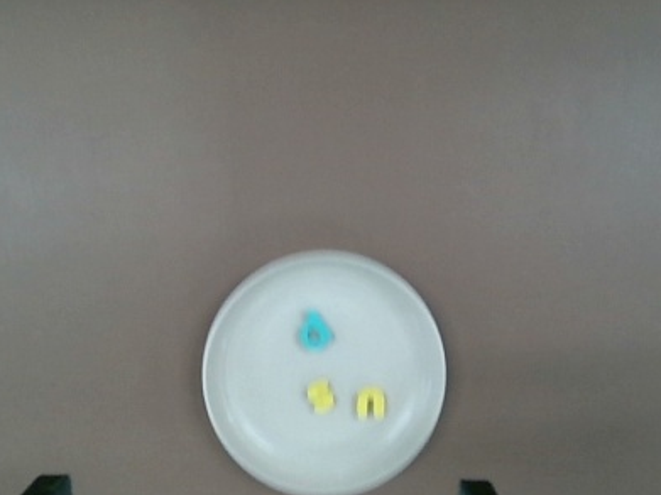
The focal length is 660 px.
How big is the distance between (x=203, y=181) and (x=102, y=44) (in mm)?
142

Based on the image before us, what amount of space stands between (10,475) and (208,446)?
16.9 centimetres

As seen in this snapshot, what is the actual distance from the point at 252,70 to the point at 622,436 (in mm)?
443

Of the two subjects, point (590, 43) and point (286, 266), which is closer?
point (286, 266)

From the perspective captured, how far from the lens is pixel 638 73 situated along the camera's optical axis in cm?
56.3

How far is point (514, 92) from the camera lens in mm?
558

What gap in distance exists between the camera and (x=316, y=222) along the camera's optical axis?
1.806ft

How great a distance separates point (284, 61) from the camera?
1.799 feet

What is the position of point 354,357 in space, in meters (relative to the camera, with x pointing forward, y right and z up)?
(0.548, 0.019, -0.092)

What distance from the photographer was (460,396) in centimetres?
55.6

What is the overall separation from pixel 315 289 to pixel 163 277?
0.419 feet

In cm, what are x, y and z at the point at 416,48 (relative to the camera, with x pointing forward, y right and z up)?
(55.4, 7.2, 16.8)

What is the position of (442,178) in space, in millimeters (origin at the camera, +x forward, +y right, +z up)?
(555, 94, 58)

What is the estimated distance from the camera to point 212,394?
0.528m

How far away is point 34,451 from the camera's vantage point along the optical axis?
540 millimetres

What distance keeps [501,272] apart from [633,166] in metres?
0.145

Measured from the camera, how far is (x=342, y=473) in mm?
541

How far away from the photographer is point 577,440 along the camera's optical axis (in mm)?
560

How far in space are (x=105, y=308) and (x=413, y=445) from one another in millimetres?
280
